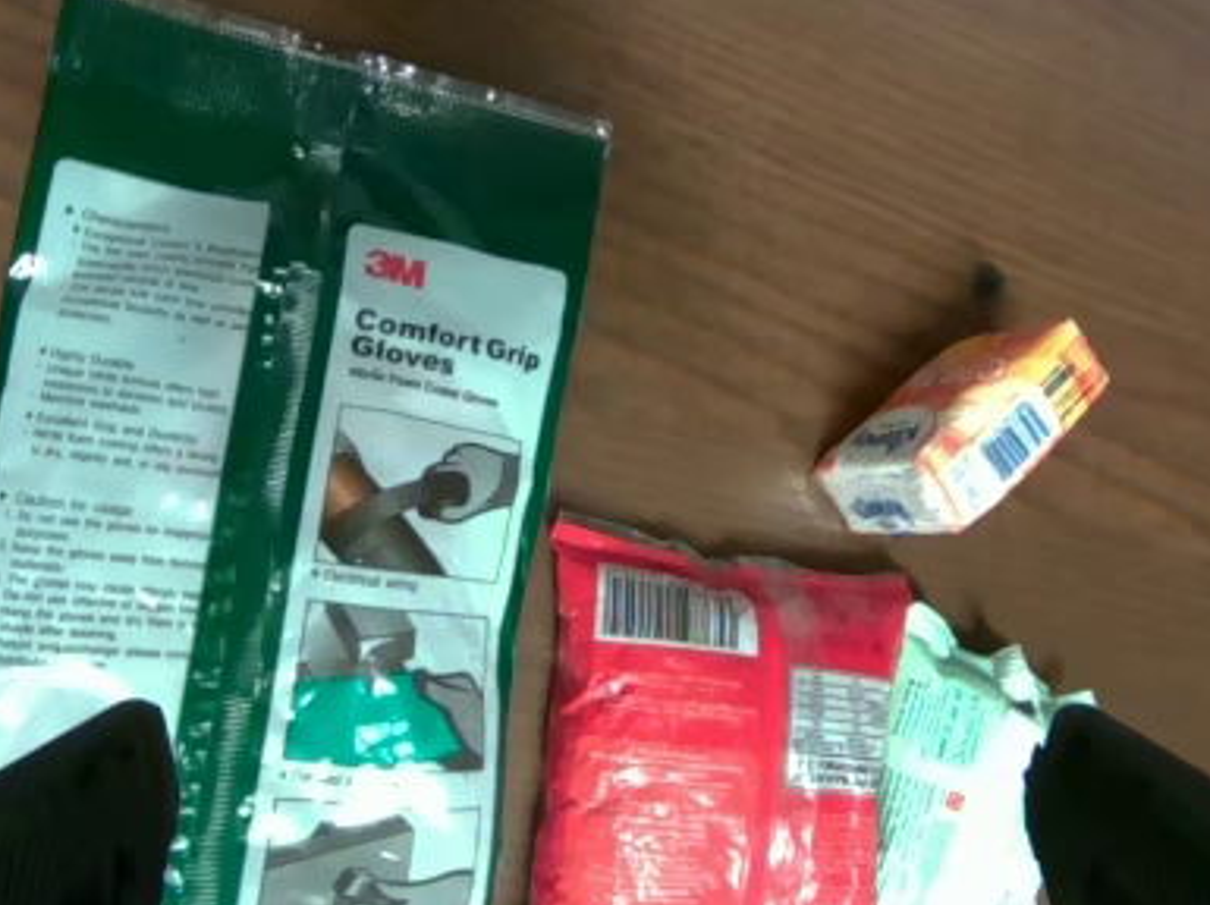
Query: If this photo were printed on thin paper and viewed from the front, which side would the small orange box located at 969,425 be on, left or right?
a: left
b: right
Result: b
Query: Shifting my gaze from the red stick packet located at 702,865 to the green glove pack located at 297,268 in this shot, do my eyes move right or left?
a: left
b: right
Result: a
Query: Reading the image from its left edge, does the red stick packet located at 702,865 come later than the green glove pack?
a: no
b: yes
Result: b
